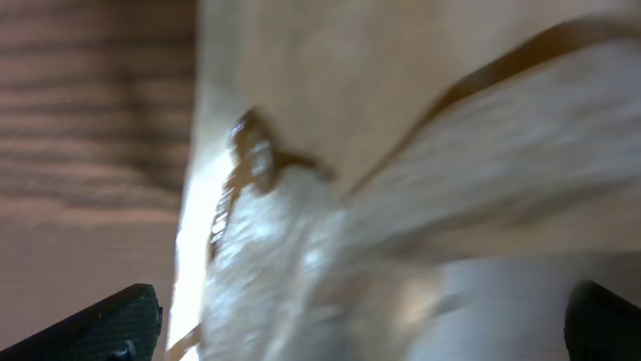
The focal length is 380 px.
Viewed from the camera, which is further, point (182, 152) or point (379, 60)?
point (182, 152)

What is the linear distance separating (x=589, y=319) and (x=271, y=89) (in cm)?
9.5

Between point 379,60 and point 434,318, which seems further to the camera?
point 434,318

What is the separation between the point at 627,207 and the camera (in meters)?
0.10

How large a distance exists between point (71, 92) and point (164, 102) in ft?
0.10

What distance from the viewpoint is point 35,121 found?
0.411 feet

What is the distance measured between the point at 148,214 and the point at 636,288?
0.509 feet

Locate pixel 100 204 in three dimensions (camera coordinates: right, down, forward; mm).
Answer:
(-74, 8, 132)

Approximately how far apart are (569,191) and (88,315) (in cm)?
11.9

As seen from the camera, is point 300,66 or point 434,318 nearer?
point 300,66

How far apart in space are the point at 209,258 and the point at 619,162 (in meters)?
0.12

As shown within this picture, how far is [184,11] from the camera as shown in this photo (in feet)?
0.34

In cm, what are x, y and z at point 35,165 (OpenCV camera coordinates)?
(-9.5, -0.5, 13.2)

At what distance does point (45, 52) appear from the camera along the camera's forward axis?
0.12 meters

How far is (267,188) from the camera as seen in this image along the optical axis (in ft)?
0.38

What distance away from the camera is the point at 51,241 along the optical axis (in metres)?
0.14

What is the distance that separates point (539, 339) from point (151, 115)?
0.14m

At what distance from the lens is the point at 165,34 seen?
10.7 cm

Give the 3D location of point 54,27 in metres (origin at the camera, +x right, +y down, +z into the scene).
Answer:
(-0.077, -0.044, 0.112)

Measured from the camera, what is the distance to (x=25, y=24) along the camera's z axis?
0.374 feet

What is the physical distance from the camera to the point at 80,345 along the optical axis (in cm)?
7.2
